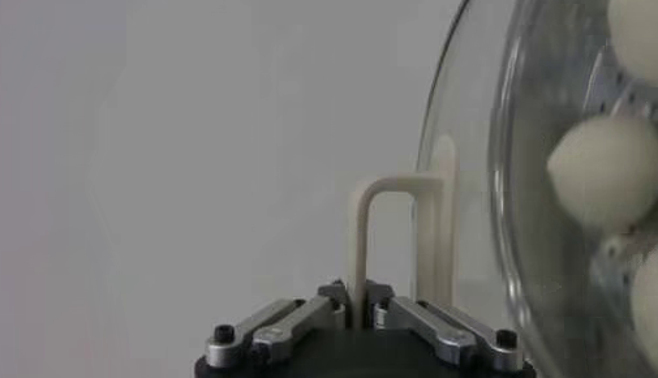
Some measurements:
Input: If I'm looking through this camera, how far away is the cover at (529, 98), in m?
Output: 0.312
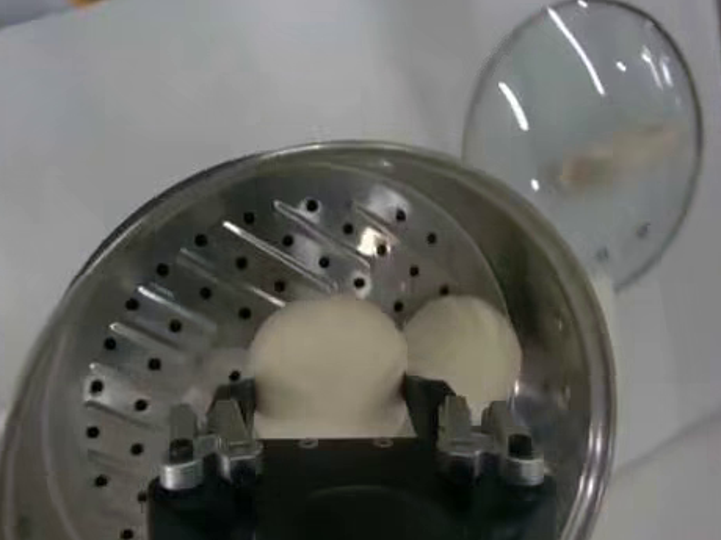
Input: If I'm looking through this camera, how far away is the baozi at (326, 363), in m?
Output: 0.224
